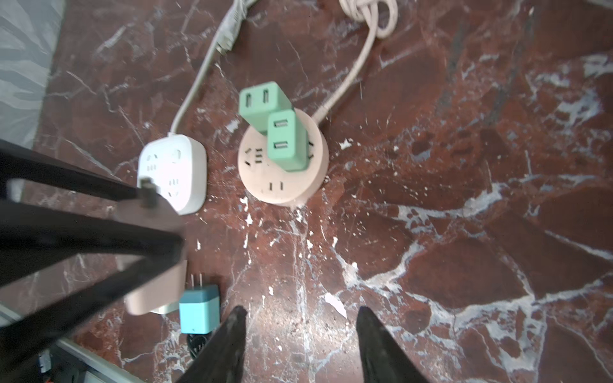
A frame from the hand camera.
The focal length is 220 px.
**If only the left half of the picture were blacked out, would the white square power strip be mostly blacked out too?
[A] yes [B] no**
A

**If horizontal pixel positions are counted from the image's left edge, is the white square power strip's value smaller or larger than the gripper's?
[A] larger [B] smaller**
B

